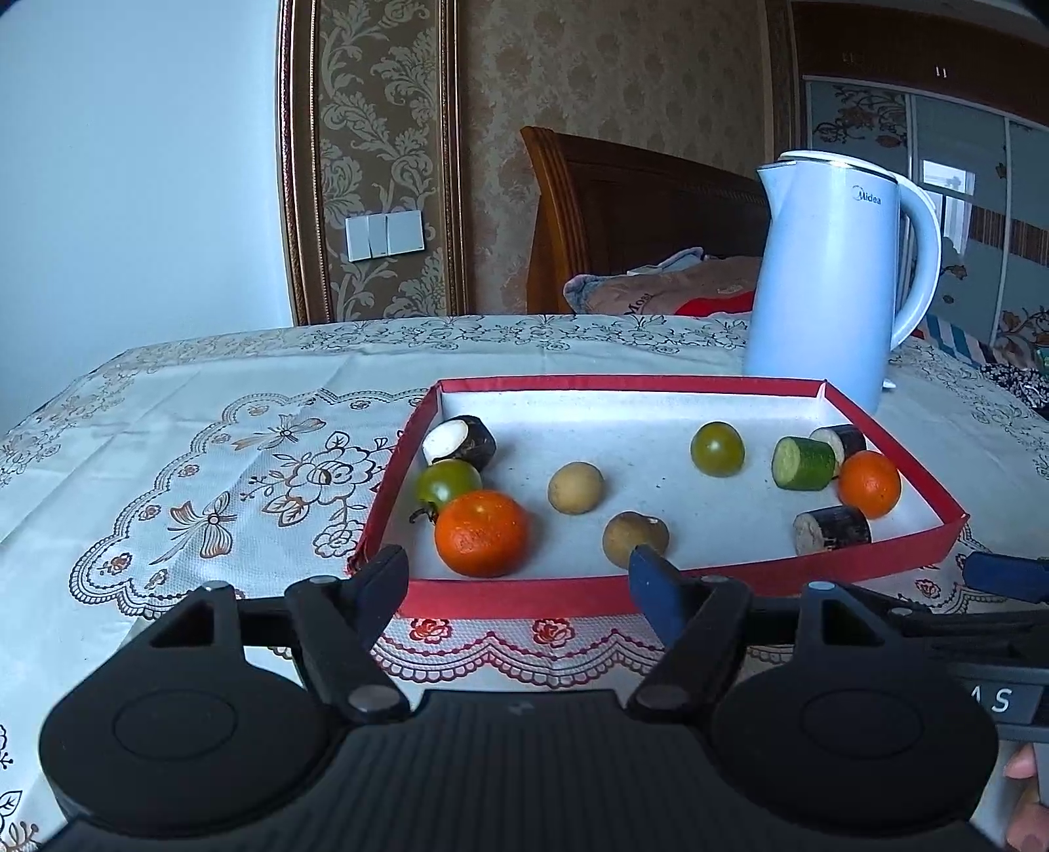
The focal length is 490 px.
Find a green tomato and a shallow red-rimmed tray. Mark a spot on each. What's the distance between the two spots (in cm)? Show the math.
Green tomato: at (719, 453), depth ≈ 27.7 cm
Shallow red-rimmed tray: at (628, 424), depth ≈ 34.7 cm
Offset in the image plane ≈ 4.6 cm
Depth offset = 34.7 - 27.7 = 7.0 cm
Total distance = √(offset in the image plane² + depth offset²) = √(4.6² + 7.0²) = 8.4 cm
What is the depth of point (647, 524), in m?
0.218
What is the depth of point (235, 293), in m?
0.792
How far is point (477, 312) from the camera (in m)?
1.203
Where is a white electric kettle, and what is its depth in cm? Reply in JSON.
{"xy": [825, 318], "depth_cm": 35.0}
